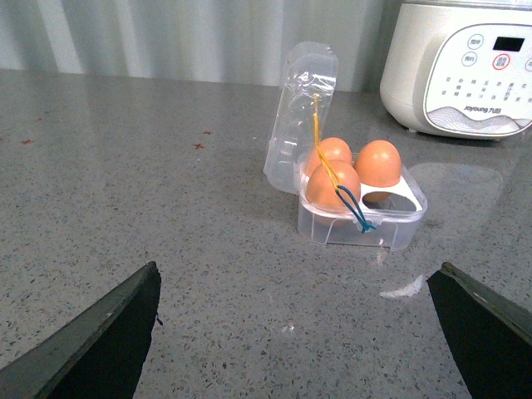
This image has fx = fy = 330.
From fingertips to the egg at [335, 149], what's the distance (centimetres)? about 20 cm
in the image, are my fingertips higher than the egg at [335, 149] no
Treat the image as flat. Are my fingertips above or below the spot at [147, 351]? above
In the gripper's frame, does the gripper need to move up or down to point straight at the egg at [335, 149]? down
